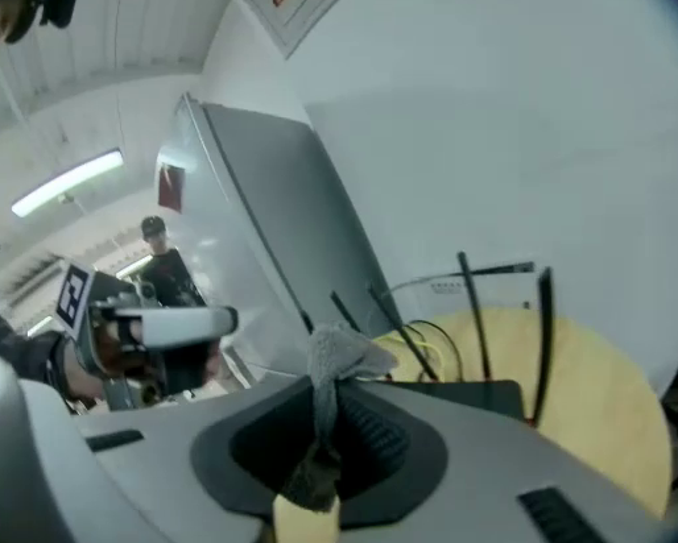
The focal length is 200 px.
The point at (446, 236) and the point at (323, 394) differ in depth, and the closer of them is the point at (323, 394).
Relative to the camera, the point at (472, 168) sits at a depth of 35.2 cm.
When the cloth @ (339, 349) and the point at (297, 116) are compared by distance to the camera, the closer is the cloth @ (339, 349).
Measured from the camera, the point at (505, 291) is 38.1 cm away.
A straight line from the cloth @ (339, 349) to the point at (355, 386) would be 2.1 cm long.
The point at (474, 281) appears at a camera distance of 44.2 cm.
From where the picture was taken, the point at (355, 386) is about 9.2 cm away.
